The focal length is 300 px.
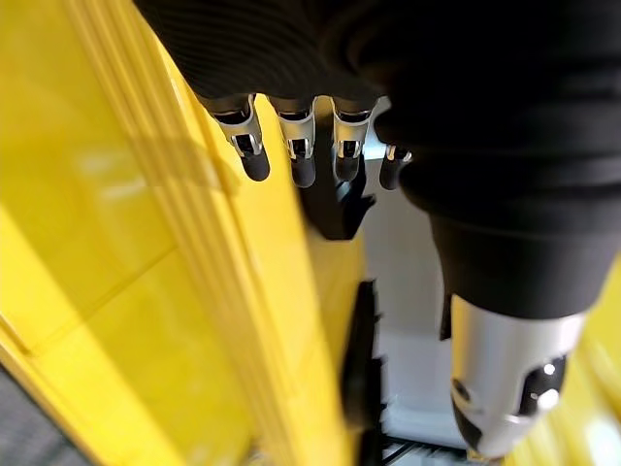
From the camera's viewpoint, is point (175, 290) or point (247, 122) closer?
point (247, 122)

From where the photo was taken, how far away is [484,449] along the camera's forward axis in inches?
3.07

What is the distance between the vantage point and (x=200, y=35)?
0.073 m

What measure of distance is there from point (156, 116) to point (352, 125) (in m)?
0.099

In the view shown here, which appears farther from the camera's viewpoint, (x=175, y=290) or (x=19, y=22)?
(x=175, y=290)

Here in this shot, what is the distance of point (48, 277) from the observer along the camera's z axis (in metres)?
0.166

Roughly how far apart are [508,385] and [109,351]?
22.5 centimetres

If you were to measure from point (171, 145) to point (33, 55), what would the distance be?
6.4 centimetres

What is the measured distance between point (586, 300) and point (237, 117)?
0.403ft

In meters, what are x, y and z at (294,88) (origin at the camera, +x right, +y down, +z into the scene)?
(-0.006, -0.045, 0.085)

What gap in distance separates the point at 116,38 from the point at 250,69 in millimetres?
97

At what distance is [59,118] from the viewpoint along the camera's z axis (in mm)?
150

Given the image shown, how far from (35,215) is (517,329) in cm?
21.0

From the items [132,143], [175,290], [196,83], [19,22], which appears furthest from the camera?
[175,290]

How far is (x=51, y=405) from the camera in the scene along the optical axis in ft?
0.578

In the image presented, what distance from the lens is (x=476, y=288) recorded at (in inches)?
2.54

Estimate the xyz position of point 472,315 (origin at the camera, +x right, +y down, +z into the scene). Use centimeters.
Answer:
(3.5, 1.4, 6.8)

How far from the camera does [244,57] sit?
7.8 centimetres

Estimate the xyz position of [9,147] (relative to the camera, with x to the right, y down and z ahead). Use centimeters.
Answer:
(-14.4, -4.8, 14.0)

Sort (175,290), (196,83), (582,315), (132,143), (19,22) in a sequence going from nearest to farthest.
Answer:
(582,315)
(196,83)
(19,22)
(132,143)
(175,290)

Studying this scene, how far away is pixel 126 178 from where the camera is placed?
181 mm

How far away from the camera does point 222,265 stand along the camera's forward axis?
208 millimetres

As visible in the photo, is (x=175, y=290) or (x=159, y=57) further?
(x=175, y=290)
